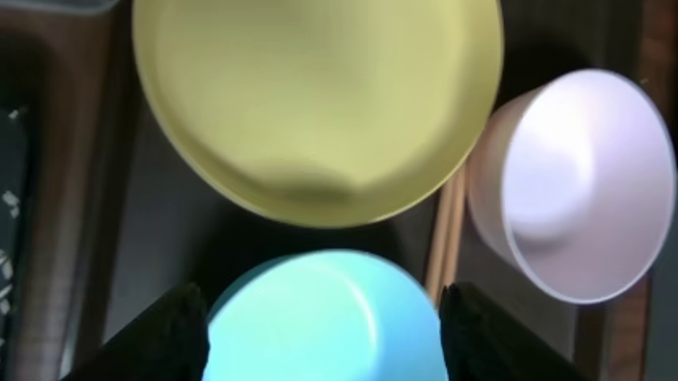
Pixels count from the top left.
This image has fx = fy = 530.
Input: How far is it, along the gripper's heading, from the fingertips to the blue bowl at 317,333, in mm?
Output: 117 mm
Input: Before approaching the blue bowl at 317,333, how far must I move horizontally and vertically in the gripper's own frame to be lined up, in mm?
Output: 1 mm to the left; 136 mm down
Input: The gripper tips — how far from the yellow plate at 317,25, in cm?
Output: 18.9 cm
